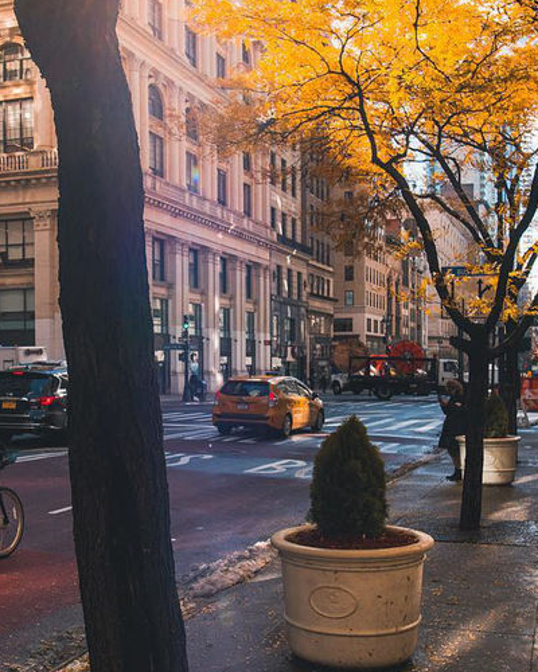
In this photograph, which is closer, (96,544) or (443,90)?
(96,544)

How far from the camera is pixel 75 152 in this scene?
9.60 ft

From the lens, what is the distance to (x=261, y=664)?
590 centimetres

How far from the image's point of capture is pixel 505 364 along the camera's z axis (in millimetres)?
17712

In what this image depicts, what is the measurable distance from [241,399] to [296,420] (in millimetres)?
1871

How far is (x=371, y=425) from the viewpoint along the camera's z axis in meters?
30.9

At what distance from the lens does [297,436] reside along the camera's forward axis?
84.5ft

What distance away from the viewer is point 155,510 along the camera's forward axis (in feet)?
9.74

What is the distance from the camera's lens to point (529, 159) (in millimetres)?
14079

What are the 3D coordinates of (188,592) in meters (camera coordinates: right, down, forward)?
(-0.65, 2.06, 7.95)

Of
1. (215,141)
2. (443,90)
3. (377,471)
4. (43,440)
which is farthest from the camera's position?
(43,440)

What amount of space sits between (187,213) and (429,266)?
5005 centimetres

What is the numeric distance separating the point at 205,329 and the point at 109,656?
61.5 metres

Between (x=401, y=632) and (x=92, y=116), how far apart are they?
12.9 ft

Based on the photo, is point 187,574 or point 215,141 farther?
point 215,141

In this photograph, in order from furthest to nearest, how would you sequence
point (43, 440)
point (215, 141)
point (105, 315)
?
point (43, 440) → point (215, 141) → point (105, 315)

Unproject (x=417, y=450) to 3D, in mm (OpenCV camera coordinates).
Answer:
(3299, 2546, 22134)

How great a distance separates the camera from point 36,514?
12.2 m

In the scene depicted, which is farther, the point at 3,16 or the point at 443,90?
the point at 3,16

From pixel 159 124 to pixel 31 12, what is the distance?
56653 mm

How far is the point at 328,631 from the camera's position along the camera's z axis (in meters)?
5.73

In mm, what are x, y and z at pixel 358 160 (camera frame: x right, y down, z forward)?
(1397, -2759, 15187)

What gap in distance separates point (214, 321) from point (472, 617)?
193 feet
